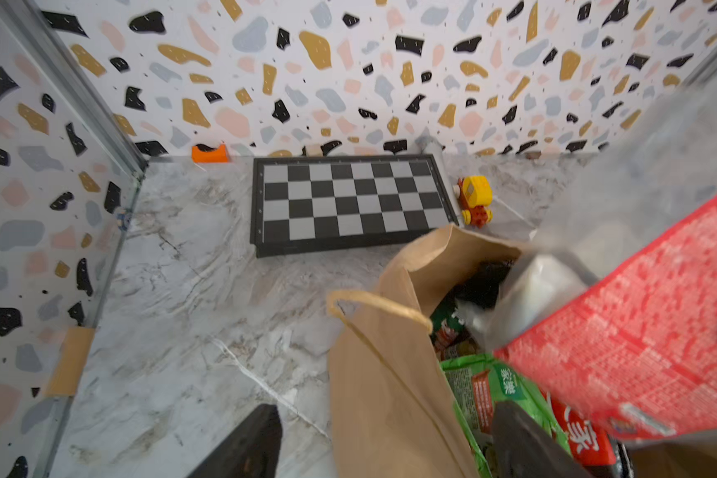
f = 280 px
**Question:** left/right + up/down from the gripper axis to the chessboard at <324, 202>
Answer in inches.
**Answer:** 4.3 in to the left and 2.0 in down

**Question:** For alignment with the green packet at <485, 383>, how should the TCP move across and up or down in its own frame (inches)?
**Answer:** 3.4 in to the right and 4.6 in down

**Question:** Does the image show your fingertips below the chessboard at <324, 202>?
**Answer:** yes

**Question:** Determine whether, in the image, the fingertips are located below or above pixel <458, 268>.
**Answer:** below

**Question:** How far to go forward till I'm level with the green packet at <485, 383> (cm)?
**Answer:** 10.9 cm

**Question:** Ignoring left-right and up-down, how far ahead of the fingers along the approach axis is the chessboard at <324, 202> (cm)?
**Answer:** 40.9 cm

